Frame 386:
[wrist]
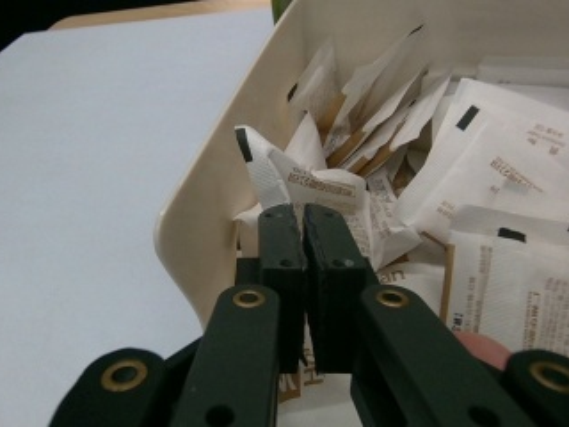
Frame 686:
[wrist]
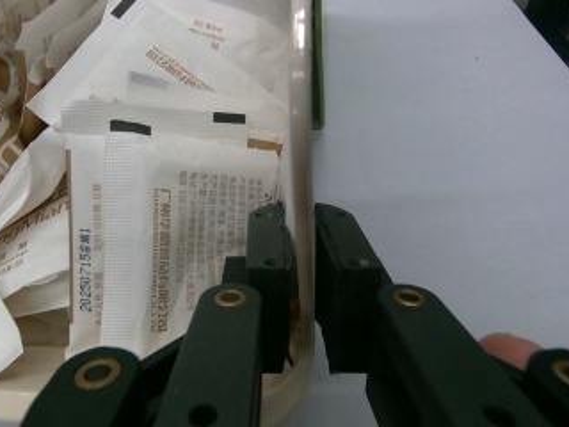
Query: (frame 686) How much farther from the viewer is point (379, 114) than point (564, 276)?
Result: 6.0 cm
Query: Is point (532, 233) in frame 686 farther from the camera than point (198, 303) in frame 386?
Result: Yes
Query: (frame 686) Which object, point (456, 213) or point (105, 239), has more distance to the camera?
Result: Point (456, 213)
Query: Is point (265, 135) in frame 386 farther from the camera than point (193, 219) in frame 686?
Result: Yes
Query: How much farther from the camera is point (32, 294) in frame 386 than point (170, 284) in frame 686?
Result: 15.4 cm
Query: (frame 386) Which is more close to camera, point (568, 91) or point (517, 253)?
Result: Point (517, 253)
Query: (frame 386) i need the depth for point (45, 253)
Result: 25.9 cm
